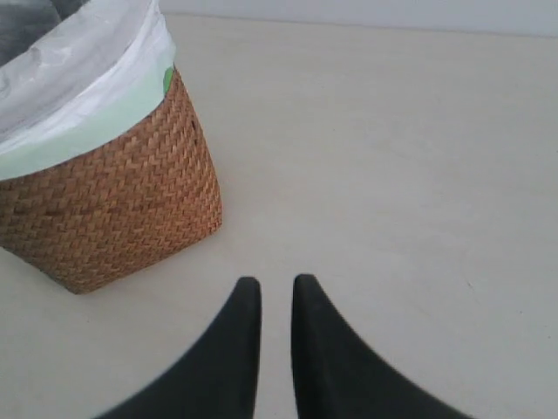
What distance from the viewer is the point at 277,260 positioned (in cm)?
39.9

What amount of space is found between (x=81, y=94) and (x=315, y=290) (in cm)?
20.3

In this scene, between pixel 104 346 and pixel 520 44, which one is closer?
pixel 104 346

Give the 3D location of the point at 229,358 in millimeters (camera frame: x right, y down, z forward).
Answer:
(-8, 29, 76)

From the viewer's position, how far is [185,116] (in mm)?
346

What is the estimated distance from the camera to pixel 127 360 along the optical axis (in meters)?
0.367

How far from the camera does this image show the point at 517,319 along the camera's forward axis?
1.068ft

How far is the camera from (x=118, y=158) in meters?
0.299

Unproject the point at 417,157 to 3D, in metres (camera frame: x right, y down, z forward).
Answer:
(0.143, -0.035, 0.443)

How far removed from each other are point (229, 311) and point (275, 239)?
1.053ft

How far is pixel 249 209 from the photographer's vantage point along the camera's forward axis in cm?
44.5

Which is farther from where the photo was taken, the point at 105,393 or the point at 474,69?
the point at 474,69

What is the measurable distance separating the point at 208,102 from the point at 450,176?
321mm

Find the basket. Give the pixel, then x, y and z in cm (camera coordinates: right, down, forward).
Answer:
(113, 201), at (-12.2, 0.7, 32.2)

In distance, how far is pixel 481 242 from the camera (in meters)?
0.370

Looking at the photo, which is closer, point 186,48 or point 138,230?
point 138,230

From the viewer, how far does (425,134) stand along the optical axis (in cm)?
46.1

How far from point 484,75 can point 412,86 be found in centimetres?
8.0
